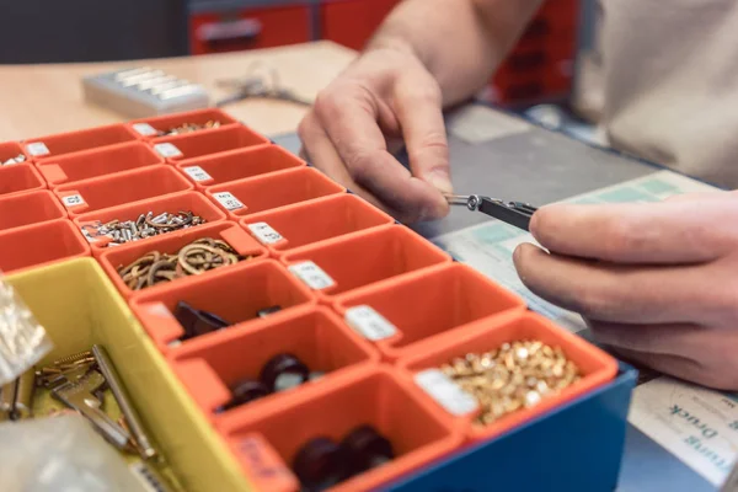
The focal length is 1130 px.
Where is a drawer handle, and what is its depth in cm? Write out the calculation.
Location: (230, 31)
Edge pixels: (197, 35), (261, 28)
Apparent size = sqrt((261 - 197)**2 + (35 - 28)**2) = 64 px
Real size ~ 10.0 cm
Distance = focal length * real size / apparent size = 1130 * 10.0 / 64 = 176.6 cm
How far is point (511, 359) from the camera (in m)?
0.554
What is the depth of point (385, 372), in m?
0.527
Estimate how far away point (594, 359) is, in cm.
53.5
